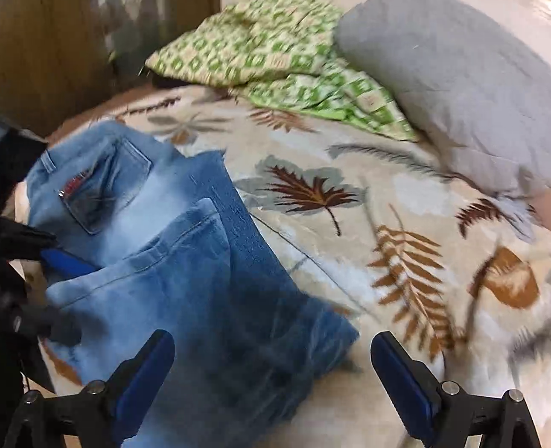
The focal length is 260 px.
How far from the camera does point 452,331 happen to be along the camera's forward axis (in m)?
0.185

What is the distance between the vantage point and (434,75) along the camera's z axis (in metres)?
0.335

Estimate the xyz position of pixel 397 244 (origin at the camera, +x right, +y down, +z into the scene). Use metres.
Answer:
(0.133, 0.020, 0.265)

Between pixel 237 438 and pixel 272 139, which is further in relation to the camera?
pixel 272 139

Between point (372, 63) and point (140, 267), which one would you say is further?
point (372, 63)

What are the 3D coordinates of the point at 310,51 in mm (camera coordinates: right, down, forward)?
(71, -360, 454)

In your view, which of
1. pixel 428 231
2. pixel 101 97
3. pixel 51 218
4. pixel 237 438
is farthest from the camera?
pixel 101 97

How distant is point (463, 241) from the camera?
272mm

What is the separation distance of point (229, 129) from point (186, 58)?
32.7 centimetres

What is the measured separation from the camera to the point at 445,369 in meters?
0.163

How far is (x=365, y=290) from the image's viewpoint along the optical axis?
22.3cm

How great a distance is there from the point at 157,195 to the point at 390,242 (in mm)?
240

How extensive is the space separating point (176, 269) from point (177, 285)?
12mm

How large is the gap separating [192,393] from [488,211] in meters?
0.444

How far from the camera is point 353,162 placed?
1.197 feet

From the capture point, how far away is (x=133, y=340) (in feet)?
0.461

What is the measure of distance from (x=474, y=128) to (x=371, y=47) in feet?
0.853

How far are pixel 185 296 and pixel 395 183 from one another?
0.305 m

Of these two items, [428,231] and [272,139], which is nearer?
[428,231]

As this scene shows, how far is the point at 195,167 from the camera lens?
0.252 metres

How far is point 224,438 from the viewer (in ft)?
0.365

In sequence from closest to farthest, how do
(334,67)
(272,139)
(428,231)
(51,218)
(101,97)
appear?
(51,218) < (428,231) < (272,139) < (334,67) < (101,97)

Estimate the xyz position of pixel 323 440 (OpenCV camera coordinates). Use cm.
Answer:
(3.5, 14.8, 13.4)
